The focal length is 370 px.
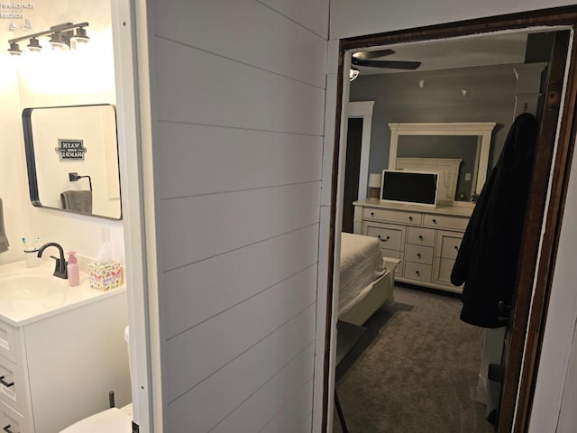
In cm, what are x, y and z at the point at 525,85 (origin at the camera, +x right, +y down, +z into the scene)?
(134, -74, 206)

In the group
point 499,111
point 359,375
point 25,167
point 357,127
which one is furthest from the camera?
point 357,127

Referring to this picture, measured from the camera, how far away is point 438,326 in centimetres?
348

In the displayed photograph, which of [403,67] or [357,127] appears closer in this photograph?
[403,67]

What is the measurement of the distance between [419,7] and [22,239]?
8.31 feet

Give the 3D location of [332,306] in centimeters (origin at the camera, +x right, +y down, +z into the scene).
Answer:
(18, 37, 150)

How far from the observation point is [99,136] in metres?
1.99

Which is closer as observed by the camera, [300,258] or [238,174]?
[238,174]

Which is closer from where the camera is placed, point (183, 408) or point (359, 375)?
point (183, 408)

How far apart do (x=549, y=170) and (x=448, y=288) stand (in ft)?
11.0

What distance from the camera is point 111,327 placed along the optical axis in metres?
1.89

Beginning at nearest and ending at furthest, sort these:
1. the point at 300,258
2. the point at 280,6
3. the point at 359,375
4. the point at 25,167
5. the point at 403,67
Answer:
the point at 280,6 → the point at 300,258 → the point at 25,167 → the point at 359,375 → the point at 403,67

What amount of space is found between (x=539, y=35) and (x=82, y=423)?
2.92 meters

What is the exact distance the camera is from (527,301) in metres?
1.17

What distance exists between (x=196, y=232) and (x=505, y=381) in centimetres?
122

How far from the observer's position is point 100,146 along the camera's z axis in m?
2.01

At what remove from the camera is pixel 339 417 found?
2.08 m

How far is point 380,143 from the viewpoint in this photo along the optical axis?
474 cm

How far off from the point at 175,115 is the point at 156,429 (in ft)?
2.33

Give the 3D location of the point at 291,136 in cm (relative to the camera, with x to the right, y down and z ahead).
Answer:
(1, -26, 119)

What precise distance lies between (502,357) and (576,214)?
1.43 meters

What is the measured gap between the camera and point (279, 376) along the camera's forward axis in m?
1.30

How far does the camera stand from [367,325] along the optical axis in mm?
3486
